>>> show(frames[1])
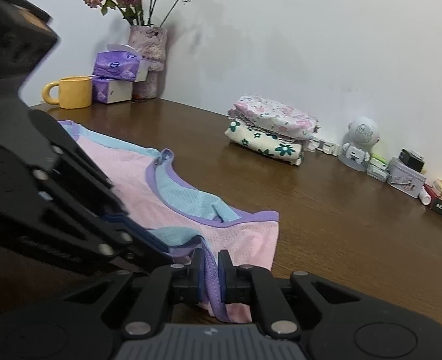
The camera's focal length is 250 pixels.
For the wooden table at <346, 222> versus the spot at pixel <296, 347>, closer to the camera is the spot at pixel <296, 347>.
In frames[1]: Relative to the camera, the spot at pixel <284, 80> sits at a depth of 64 centimeters.
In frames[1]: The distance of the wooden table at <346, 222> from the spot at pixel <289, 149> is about 18 centimeters.
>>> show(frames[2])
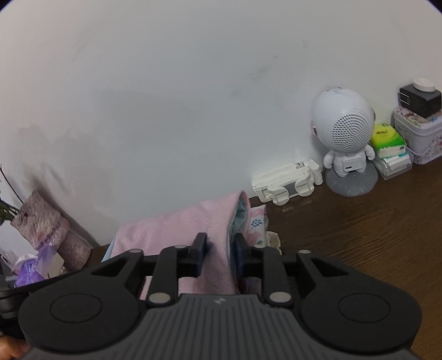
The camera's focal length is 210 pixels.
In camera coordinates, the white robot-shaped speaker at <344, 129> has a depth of 19 centimeters.
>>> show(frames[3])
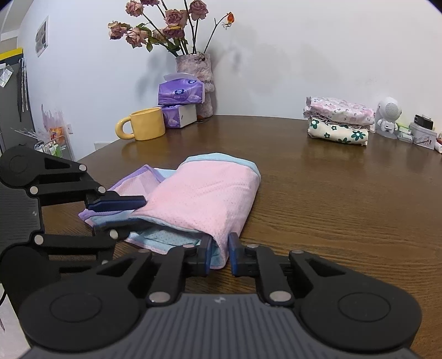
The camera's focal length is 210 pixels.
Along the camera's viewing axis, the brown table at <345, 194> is 25 centimeters out.
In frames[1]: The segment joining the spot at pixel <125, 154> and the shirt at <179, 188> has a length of 12 centimeters.
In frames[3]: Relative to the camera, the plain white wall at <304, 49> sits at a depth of 54 centimeters.
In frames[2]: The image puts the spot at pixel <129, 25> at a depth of 19 centimeters.
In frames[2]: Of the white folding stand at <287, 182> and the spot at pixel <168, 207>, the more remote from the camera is the spot at pixel <168, 207>.
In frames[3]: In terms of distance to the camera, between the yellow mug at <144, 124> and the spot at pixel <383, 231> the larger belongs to the yellow mug at <144, 124>.
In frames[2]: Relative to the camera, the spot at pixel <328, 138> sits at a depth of 21 centimeters.
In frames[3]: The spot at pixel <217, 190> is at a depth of 21 centimeters.
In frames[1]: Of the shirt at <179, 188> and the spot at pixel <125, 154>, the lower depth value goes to the shirt at <179, 188>.
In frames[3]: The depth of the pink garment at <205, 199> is 19 centimeters.
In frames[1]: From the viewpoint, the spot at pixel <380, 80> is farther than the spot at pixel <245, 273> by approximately 43 centimeters.
